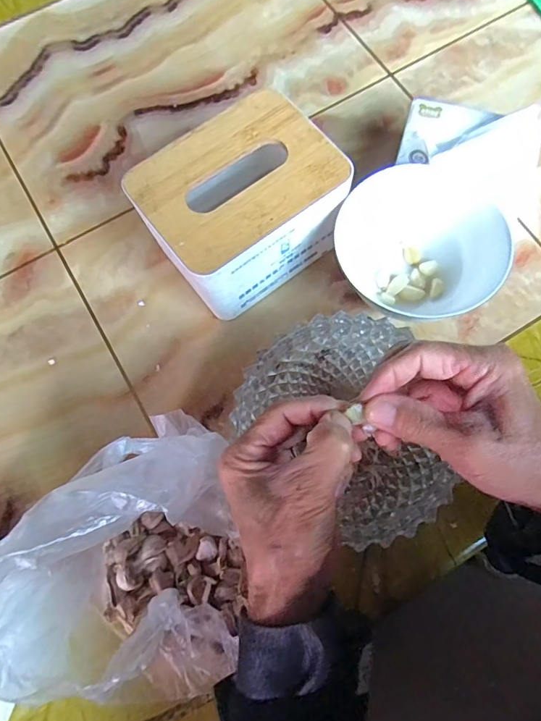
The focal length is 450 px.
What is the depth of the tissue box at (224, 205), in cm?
39.7
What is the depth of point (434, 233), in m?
0.366
